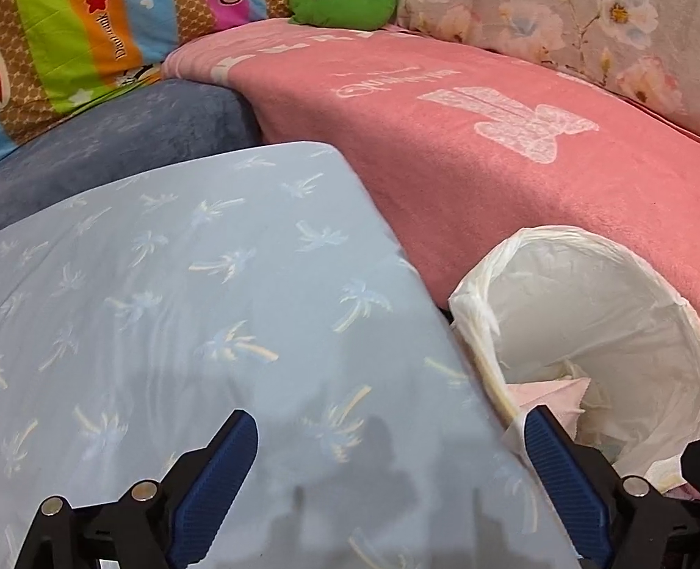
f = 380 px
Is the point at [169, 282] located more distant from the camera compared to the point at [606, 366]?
no
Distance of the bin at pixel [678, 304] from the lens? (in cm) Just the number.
25.0
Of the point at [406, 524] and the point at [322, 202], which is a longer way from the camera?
point at [322, 202]
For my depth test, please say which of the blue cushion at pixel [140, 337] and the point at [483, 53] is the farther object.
point at [483, 53]
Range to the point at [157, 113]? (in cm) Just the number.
63.3
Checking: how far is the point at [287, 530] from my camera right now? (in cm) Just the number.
16.2
